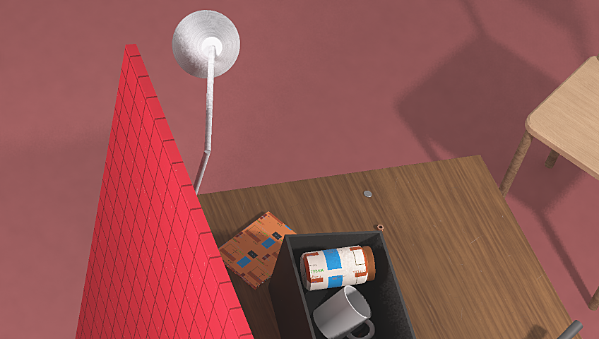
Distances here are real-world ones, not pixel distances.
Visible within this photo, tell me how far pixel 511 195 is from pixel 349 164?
0.498m

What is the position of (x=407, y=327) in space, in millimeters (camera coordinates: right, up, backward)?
(203, -298, -2857)

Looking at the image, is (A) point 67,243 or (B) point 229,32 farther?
(A) point 67,243

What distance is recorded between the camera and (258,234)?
3131 mm

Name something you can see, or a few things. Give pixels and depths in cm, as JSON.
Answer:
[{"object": "book", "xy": [256, 249], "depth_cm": 310.2}]

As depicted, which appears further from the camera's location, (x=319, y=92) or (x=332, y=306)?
(x=319, y=92)

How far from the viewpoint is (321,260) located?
288.1cm

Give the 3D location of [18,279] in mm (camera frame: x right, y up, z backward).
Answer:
(-734, -287, -3957)

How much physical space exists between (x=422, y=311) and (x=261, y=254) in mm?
350

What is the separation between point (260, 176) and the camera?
14.358 ft

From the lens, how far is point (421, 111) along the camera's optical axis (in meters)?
4.696

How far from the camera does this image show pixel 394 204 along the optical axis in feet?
10.760

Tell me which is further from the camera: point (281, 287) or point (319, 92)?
point (319, 92)

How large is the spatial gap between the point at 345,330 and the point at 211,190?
1.458 m

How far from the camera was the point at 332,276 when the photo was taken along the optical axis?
2.881 metres

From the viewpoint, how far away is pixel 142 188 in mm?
2796

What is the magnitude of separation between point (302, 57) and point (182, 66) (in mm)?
1794

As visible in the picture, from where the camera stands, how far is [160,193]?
2692 millimetres
